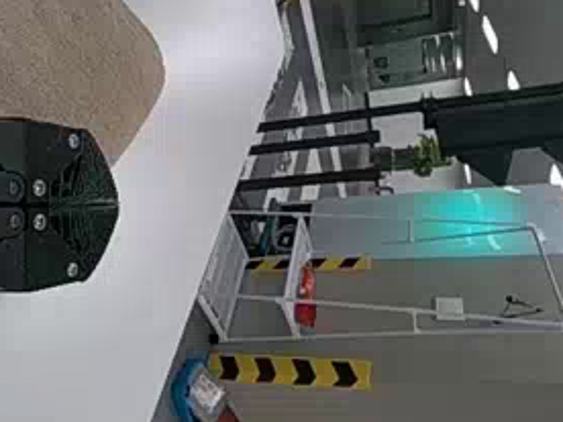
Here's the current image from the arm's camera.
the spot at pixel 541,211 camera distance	99.5 inches
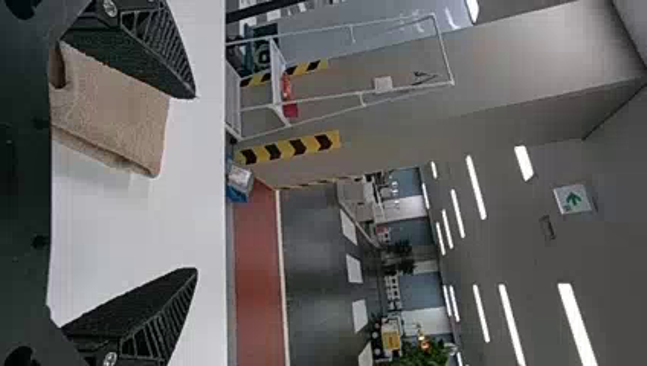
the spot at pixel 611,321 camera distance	110.1 inches
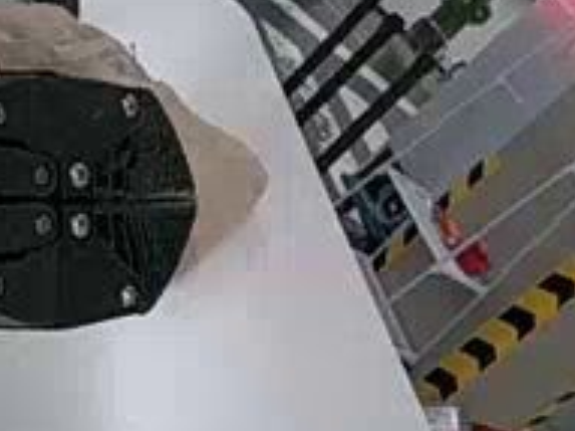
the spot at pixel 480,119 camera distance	106.1 inches
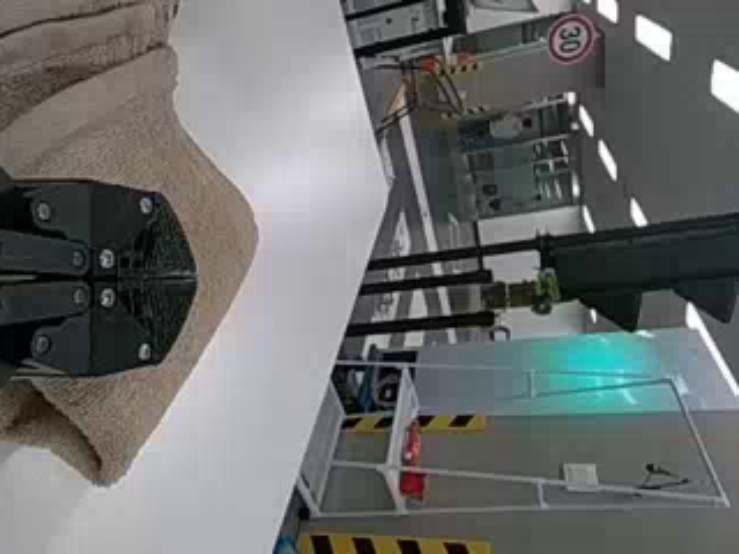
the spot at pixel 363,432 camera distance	98.3 inches
